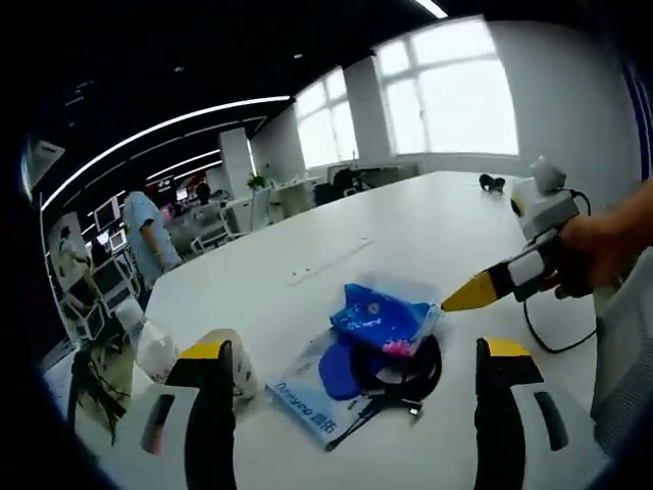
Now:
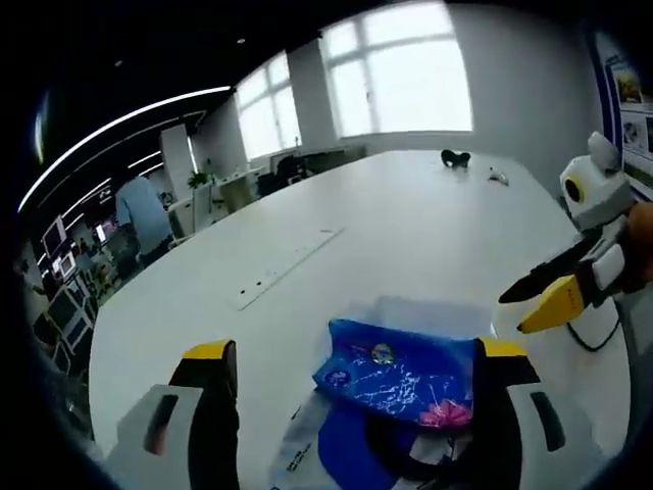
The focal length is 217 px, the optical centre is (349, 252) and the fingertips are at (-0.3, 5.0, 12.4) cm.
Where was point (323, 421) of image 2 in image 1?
[328, 345]
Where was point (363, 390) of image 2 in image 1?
[357, 327]
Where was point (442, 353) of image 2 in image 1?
[405, 311]
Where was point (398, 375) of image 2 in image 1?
[379, 321]
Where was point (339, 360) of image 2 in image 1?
[348, 311]
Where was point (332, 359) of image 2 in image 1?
[344, 310]
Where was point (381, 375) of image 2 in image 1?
[369, 321]
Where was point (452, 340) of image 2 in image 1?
[413, 303]
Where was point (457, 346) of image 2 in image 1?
[415, 307]
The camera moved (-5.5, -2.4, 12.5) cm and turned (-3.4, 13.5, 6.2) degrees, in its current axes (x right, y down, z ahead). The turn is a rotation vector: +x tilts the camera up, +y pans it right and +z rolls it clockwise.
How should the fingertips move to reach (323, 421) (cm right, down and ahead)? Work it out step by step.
In image 1: (328, 345)
Lens distortion: too large to triangulate
Estimated depth ≈ 13.9 cm
Right of the camera ≈ -2.1 cm
Down from the camera ≈ 14.1 cm
From the fingertips = (right, down, depth) − fingertips = (-2.1, 14.1, 13.9) − (-0.3, 5.0, 12.4) = (-1.8, 9.1, 1.5) cm
Between the fingers? no
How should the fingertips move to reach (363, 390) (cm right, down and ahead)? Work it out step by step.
In image 1: (357, 327)
Lens distortion: too large to triangulate
Estimated depth ≈ 14.3 cm
Right of the camera ≈ 1.1 cm
Down from the camera ≈ 10.7 cm
From the fingertips = (right, down, depth) − fingertips = (1.1, 10.7, 14.3) − (-0.3, 5.0, 12.4) = (1.4, 5.7, 1.9) cm
Between the fingers? no
